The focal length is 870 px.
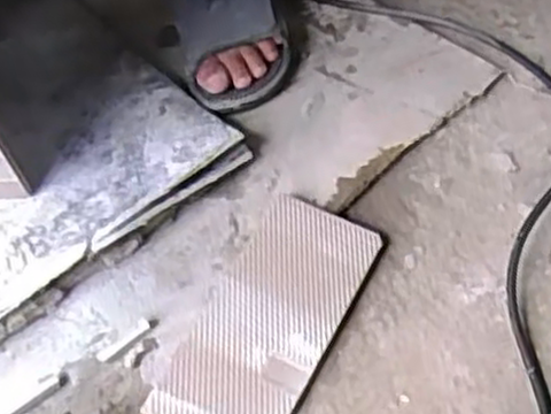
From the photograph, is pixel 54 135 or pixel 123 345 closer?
pixel 123 345

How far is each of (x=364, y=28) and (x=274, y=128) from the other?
16.8cm

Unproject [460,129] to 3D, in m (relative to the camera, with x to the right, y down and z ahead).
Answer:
(0.185, -0.077, 0.849)

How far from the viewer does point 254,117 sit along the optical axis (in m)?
0.883

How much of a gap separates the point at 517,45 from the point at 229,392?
47.5 cm

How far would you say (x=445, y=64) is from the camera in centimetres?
89.0

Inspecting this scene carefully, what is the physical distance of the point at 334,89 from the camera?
0.899 m

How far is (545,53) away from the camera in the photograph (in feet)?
2.924

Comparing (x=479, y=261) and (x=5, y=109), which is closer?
(x=479, y=261)

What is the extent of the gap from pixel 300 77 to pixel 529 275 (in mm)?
325

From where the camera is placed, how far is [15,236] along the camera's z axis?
821mm

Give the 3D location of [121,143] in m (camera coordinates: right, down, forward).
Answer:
(-0.145, -0.063, 0.873)

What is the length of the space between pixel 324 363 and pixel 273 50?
341mm

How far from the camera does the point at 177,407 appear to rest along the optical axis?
71.7cm

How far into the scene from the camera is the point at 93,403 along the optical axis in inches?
28.95

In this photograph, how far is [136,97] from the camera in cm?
90.4

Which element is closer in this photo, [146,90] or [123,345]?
[123,345]

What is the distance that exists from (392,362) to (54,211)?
337mm

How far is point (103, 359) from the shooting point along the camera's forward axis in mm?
752

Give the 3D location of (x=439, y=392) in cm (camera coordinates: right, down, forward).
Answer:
(13.2, 14.9, 69.7)

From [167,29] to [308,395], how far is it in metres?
0.462
